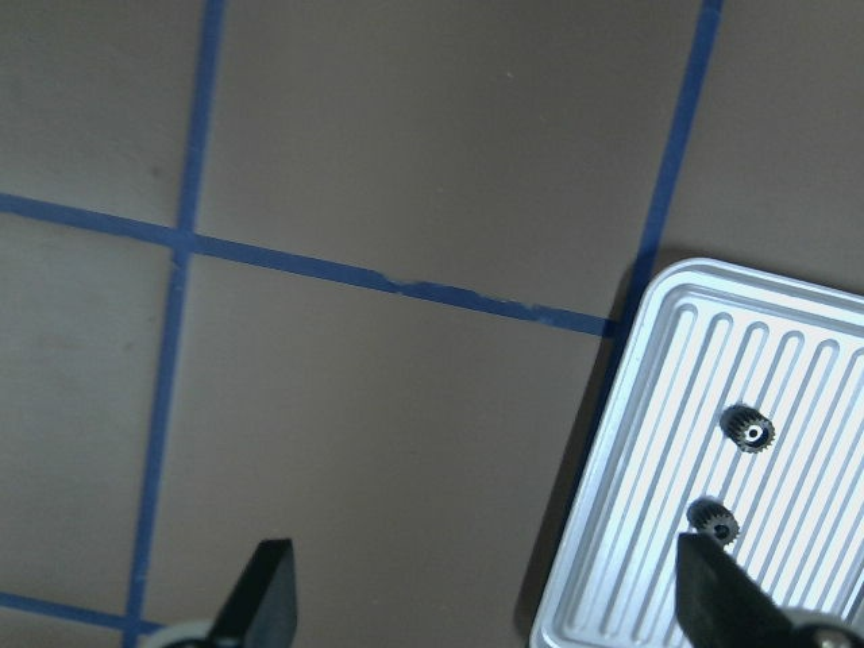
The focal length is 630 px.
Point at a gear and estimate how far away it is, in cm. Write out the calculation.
Position in the image: (745, 425)
Edge pixels: (734, 441), (760, 415)
Span in pixels = sqrt((760 - 734)**2 + (441 - 415)**2) = 37 px
Real span ~ 1.9 cm
Depth = focal length * real span / span in pixels = 630 * 1.9 / 37 = 32.4 cm
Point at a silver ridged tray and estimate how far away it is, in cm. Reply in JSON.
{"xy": [724, 336], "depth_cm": 33.4}
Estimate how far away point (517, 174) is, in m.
0.320
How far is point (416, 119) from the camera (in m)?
0.315
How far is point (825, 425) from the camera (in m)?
0.344
